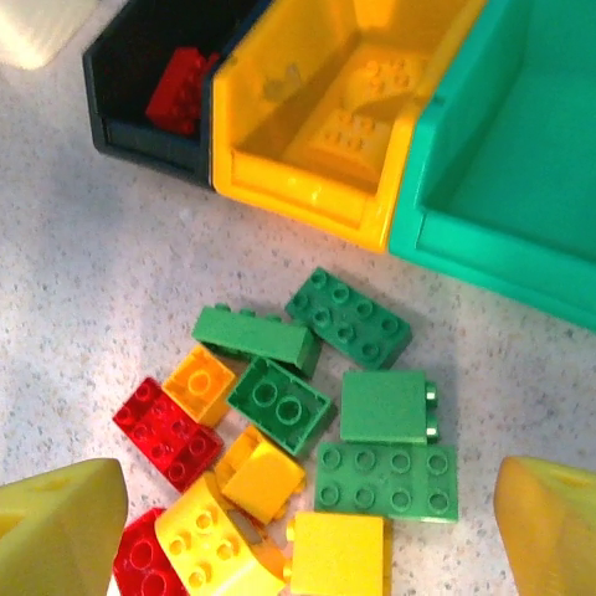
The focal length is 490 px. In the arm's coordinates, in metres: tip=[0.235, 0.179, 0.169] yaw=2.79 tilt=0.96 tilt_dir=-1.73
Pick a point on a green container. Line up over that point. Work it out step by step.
Green container: at (524, 266)
Going straight down, the gripper lands at: (391, 522)
Offset right in the picture: about 0.072 m
Offset up in the picture: about 0.104 m
Picture right, in the arm's axes = (cos(yaw), sin(yaw)) = (cos(2.79), sin(2.79)) = (-0.939, 0.344)
Picture up, in the arm's axes = (-sin(yaw), cos(yaw)) = (-0.344, -0.939)
Move = offset right * picture right + offset up * picture up = 0.072 * (-0.939, 0.344) + 0.104 * (-0.344, -0.939) = (-0.103, -0.073) m
New position = tip + move = (0.235, 0.179) + (-0.103, -0.073) = (0.132, 0.106) m
Length of the move = sqrt((-0.103)^2 + (-0.073)^2) = 0.126 m
Lined up to begin with (within 0.02 m)? 0.126 >= 0.02, so no
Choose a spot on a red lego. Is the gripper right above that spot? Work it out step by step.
Red lego: at (179, 91)
Going straight down, the gripper lands at: (391, 522)
Offset right in the picture: about -0.126 m
Offset up in the picture: about 0.290 m
Picture right, in the arm's axes = (cos(yaw), sin(yaw)) = (cos(2.79), sin(2.79)) = (-0.939, 0.344)
Picture up, in the arm's axes = (-sin(yaw), cos(yaw)) = (-0.344, -0.939)
Move = offset right * picture right + offset up * picture up = -0.126 * (-0.939, 0.344) + 0.290 * (-0.344, -0.939) = (0.019, -0.316) m
New position = tip + move = (0.235, 0.179) + (0.019, -0.316) = (0.254, -0.137) m
Length of the move = sqrt(0.019^2 + (-0.316)^2) = 0.317 m
Lined up (within 0.02 m)? 0.317 >= 0.02, so no
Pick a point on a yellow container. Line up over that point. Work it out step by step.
Yellow container: at (289, 200)
Going straight down, the gripper lands at: (391, 522)
Offset right in the picture: about -0.040 m
Offset up in the picture: about 0.168 m
Picture right, in the arm's axes = (cos(yaw), sin(yaw)) = (cos(2.79), sin(2.79)) = (-0.939, 0.344)
Picture up, in the arm's axes = (-sin(yaw), cos(yaw)) = (-0.344, -0.939)
Move = offset right * picture right + offset up * picture up = -0.040 * (-0.939, 0.344) + 0.168 * (-0.344, -0.939) = (-0.020, -0.172) m
New position = tip + move = (0.235, 0.179) + (-0.020, -0.172) = (0.215, 0.007) m
Length of the move = sqrt((-0.020)^2 + (-0.172)^2) = 0.173 m
Lined up to begin with (within 0.02 m)? 0.173 >= 0.02, so no
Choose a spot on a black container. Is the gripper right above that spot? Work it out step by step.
Black container: at (128, 93)
Going straight down, the gripper lands at: (391, 522)
Offset right in the picture: about -0.163 m
Offset up in the picture: about 0.290 m
Picture right, in the arm's axes = (cos(yaw), sin(yaw)) = (cos(2.79), sin(2.79)) = (-0.939, 0.344)
Picture up, in the arm's axes = (-sin(yaw), cos(yaw)) = (-0.344, -0.939)
Move = offset right * picture right + offset up * picture up = -0.163 * (-0.939, 0.344) + 0.290 * (-0.344, -0.939) = (0.053, -0.328) m
New position = tip + move = (0.235, 0.179) + (0.053, -0.328) = (0.288, -0.149) m
Length of the move = sqrt(0.053^2 + (-0.328)^2) = 0.332 m
Lined up (within 0.02 m)? 0.332 >= 0.02, so no
